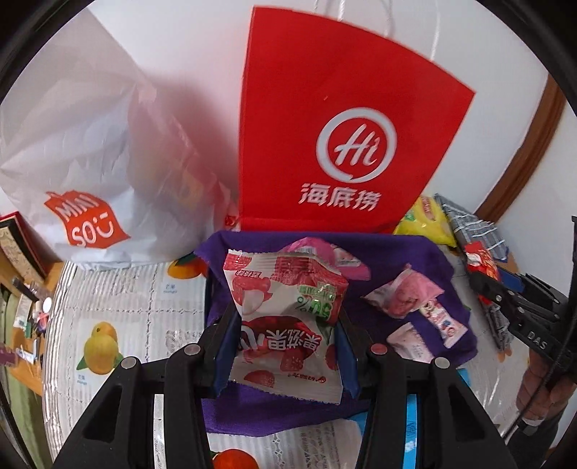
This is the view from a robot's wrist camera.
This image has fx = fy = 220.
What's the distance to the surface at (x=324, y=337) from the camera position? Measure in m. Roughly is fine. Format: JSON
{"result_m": 0.09}
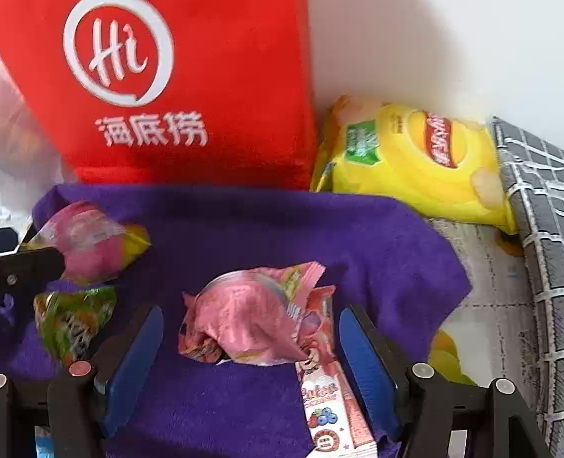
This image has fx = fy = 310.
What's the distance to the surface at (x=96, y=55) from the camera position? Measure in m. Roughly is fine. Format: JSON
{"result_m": 0.14}
